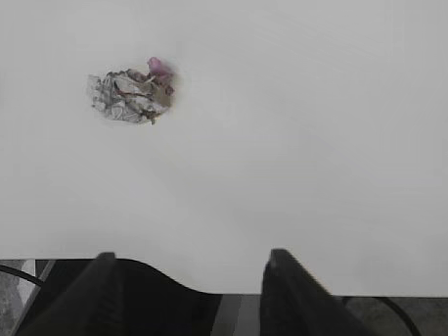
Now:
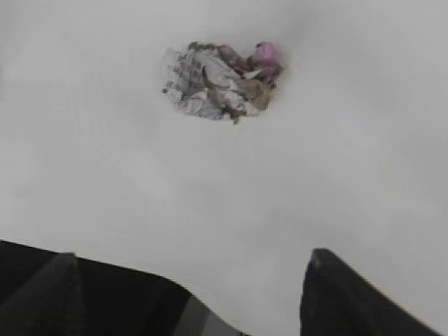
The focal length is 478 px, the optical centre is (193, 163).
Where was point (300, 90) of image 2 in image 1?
[190, 88]
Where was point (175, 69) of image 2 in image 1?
[96, 88]
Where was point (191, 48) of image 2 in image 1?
[108, 75]
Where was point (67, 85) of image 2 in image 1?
[31, 124]
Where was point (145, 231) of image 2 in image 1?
[106, 224]
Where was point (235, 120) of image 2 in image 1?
[152, 121]
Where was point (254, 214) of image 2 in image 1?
[182, 188]
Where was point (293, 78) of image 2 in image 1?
[183, 81]
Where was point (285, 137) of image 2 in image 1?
[189, 124]
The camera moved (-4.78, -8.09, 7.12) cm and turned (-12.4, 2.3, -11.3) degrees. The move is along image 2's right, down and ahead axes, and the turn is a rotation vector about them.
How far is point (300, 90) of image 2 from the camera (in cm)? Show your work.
Match in image 1: (190, 88)
Lens distortion: small
Without the rotation = (190, 88) rotated by (12.4, -2.3, 11.3) degrees = (196, -24)
Shift in y = -24 - 90 = -114 px
Pixels from centre = -24 - 163 = -187 px
Depth = (focal length · move down - pixels from centre · move ahead) / shift = (478 · (-8.09) - (-187) · 7.12) / (-114) = (-3867.02 - (-1331.44)) / (-114) = -2535.58 / (-114) = 22.2 cm
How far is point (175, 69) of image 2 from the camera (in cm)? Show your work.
Match in image 1: (96, 88)
Lens distortion: small
Without the rotation = (96, 88) rotated by (12.4, -2.3, 11.3) degrees = (97, -46)
Shift in y = -46 - 69 = -115 px
Pixels from centre = -46 - 163 = -209 px
Depth = (focal length · move down - pixels from centre · move ahead) / shift = (478 · (-8.09) - (-209) · 7.12) / (-115) = (-3867.02 - (-1488.08)) / (-115) = -2378.94 / (-115) = 20.7 cm
